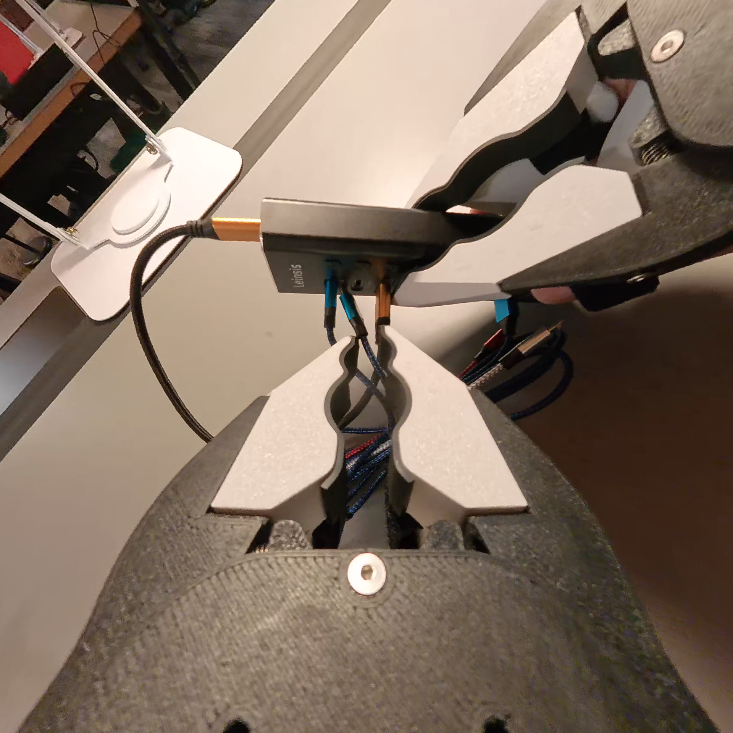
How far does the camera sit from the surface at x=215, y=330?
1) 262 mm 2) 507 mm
1
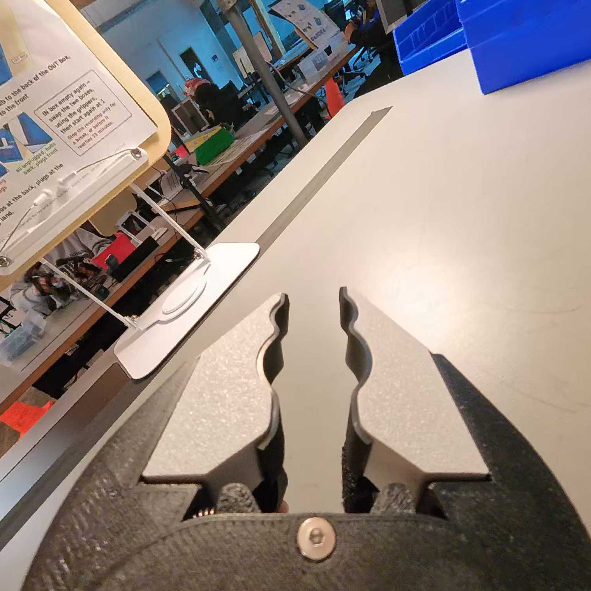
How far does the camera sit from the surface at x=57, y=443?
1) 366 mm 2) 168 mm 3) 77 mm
1
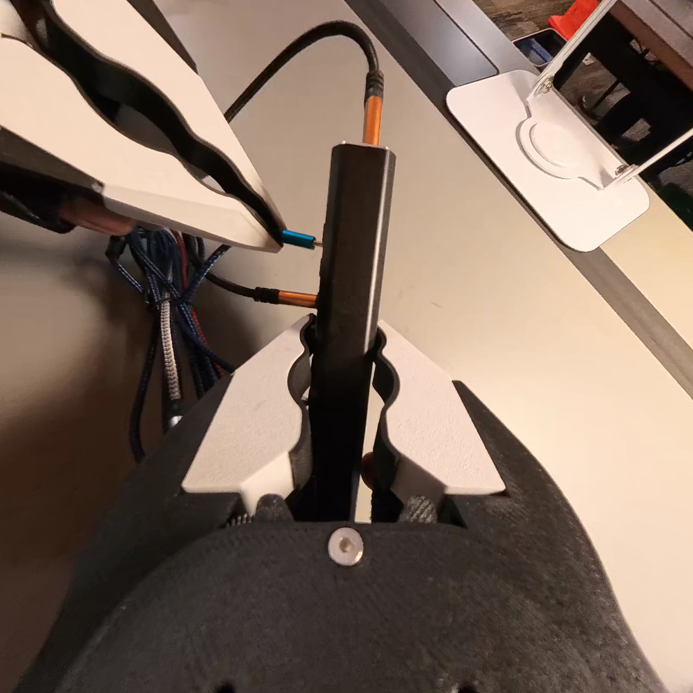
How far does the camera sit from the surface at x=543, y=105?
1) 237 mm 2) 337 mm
2
